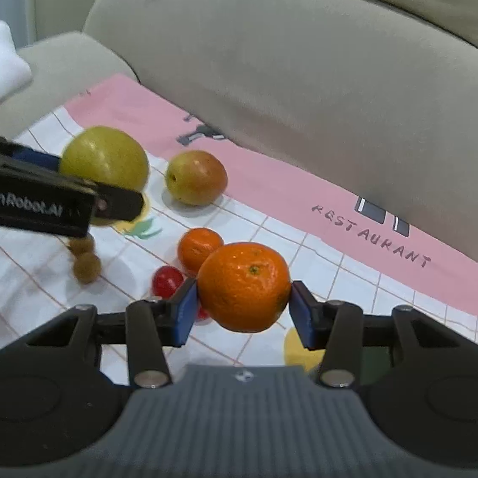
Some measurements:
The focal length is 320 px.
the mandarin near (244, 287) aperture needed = 40 mm
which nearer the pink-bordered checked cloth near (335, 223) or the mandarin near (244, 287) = the mandarin
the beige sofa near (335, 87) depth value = 409 mm
